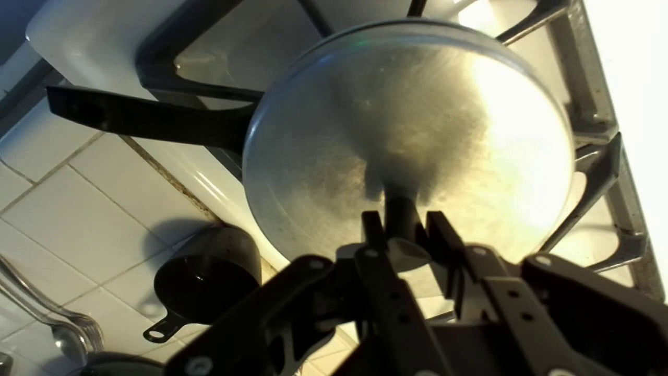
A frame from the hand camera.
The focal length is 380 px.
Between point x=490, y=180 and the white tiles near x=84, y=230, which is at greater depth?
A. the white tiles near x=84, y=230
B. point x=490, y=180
A.
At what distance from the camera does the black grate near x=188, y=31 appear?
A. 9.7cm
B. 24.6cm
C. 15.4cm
B.
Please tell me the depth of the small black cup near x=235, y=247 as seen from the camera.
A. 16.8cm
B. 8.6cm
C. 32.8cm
C.
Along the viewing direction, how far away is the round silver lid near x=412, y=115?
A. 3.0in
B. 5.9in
B.
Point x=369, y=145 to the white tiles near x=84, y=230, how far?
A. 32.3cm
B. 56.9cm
A.
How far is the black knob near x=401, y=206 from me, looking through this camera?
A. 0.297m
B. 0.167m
B.
